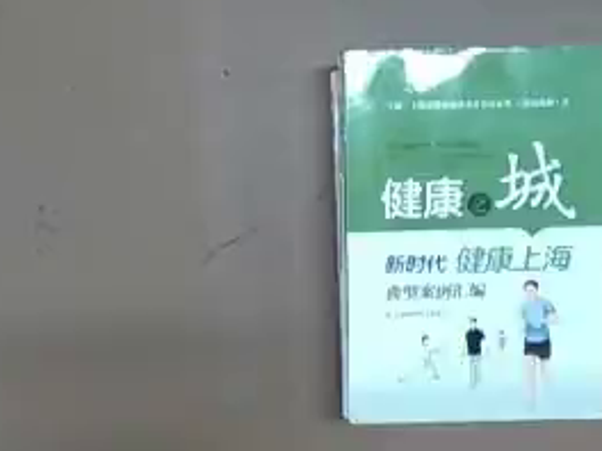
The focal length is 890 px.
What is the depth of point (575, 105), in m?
0.56
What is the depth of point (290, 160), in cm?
60.0
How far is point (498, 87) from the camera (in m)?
0.55
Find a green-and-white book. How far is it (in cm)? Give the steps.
Location: (477, 235)
Endpoints: (475, 46), (475, 422)
Size in pixels = 422 − 46 = 376 px
True size ≈ 24.2 cm
Distance = focal length × true size ÷ size in pixels = 890 × 24.2 ÷ 376 = 57.3 cm
